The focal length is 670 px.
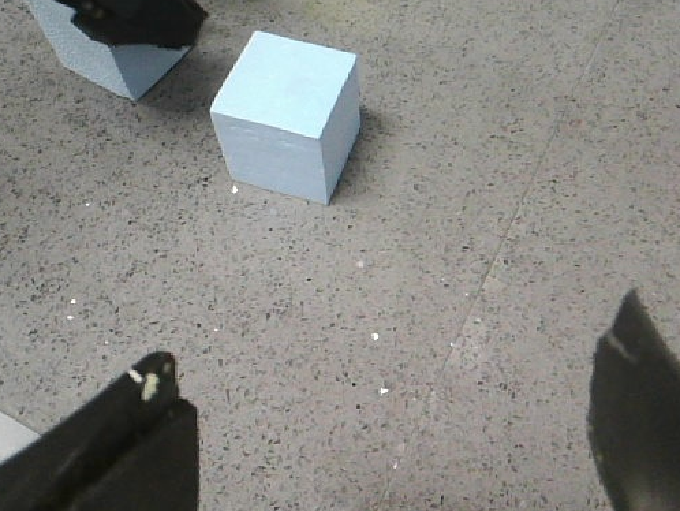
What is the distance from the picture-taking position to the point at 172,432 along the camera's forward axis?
0.357 feet

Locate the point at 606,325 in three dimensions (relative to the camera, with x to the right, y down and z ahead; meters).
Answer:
(0.132, 0.035, 0.331)

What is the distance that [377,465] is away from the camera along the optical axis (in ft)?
1.006

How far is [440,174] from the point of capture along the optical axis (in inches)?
14.90

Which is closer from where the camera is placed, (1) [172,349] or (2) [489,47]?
(1) [172,349]

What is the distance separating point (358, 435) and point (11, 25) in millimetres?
351

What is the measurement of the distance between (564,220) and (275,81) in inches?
6.74

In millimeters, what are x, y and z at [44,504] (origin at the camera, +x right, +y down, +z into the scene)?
(-31, 26, 75)

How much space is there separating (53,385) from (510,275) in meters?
0.229

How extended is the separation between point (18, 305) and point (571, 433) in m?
0.276

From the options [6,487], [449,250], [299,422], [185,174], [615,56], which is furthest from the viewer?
[615,56]

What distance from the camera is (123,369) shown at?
1.095 feet

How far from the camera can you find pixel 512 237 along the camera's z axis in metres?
0.357

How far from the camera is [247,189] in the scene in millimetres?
379

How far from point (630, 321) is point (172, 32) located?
13.37 inches

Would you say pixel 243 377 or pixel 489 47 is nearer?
pixel 243 377

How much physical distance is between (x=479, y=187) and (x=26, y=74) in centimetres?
29.0

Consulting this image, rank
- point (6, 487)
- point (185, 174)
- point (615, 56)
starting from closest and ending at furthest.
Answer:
point (6, 487), point (185, 174), point (615, 56)

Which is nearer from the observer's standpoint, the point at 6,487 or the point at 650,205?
the point at 6,487

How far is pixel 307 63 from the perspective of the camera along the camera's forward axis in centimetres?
34.1

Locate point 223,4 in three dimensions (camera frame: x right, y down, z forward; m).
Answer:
(-0.079, -0.169, 0.451)

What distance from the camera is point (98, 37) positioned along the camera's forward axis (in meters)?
0.361

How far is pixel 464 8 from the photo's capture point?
0.440 meters
